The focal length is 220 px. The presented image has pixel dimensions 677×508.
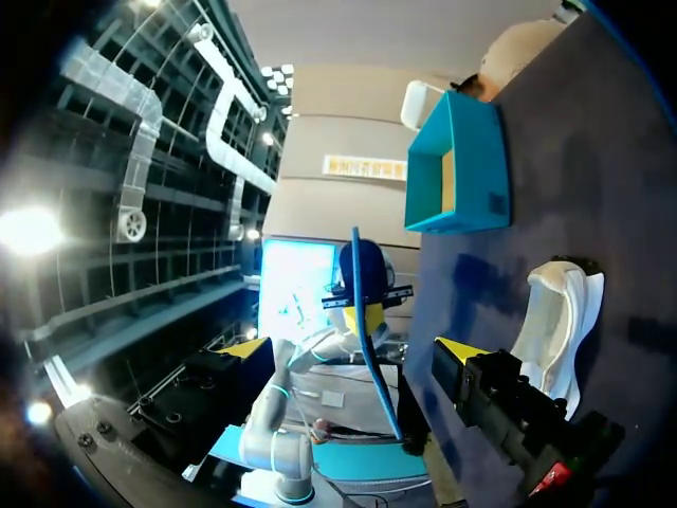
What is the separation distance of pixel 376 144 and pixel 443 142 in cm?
178.3

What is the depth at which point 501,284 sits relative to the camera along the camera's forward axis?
39.1 cm

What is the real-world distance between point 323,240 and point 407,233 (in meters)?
0.792

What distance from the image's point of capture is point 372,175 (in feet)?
7.085

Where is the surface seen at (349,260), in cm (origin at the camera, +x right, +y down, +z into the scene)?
(-0.6, 0.1, 33.0)

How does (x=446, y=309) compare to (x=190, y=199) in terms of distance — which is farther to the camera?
(x=190, y=199)

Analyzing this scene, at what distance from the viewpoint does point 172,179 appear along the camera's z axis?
11.202 ft

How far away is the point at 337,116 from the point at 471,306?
7.970 ft

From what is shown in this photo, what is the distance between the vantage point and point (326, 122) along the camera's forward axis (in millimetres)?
2136

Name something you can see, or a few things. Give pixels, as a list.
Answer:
- insole [553, 330]

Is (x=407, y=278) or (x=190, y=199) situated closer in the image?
(x=407, y=278)

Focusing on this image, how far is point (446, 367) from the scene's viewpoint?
9.3 cm

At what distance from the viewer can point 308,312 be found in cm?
188.8

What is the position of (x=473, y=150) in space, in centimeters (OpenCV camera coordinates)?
(23.8, -21.8, 36.0)

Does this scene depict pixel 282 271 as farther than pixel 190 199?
No

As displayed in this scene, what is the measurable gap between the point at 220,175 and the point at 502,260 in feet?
21.718

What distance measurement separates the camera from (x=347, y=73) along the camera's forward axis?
1.516m

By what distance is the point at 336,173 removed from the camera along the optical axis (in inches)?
84.95
